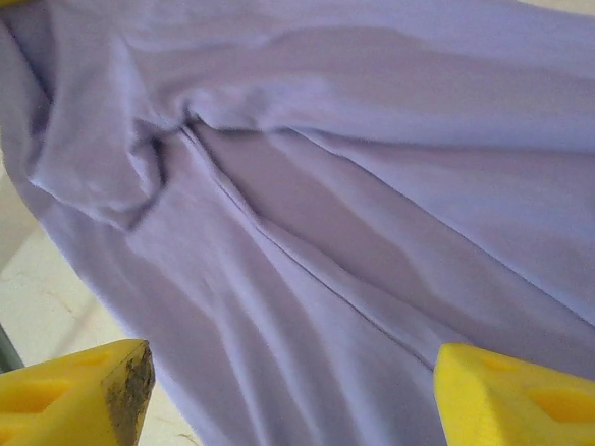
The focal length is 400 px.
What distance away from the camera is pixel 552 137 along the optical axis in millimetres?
166

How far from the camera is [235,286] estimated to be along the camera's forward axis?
0.214 metres

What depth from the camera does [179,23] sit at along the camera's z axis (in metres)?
0.250

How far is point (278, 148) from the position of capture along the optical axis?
0.730 feet

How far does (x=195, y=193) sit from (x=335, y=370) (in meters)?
0.129

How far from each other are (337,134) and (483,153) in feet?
0.230

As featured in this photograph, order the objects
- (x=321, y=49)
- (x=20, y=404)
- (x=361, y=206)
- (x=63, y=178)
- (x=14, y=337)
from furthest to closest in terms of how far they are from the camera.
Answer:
(x=14, y=337) > (x=63, y=178) > (x=321, y=49) > (x=361, y=206) > (x=20, y=404)

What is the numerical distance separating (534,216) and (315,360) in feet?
0.369

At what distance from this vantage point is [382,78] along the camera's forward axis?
8.07 inches

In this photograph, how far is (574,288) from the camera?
0.152 metres

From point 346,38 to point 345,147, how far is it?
6.5 cm

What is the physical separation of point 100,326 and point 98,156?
0.108 metres

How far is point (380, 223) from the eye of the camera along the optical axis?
7.42 inches

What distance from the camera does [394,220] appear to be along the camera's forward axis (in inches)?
7.32

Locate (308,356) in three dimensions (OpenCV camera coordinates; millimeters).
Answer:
(5, 63, 188)

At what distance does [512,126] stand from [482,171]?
2.3 cm

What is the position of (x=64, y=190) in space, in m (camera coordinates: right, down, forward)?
(-0.151, -0.021, 0.254)

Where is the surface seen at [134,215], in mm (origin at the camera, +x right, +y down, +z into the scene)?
(-104, -5, 253)

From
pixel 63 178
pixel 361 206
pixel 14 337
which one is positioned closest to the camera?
pixel 361 206

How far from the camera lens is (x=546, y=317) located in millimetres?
153

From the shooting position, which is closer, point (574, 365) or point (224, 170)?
point (574, 365)

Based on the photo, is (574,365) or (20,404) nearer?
(20,404)

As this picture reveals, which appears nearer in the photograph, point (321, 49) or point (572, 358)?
point (572, 358)
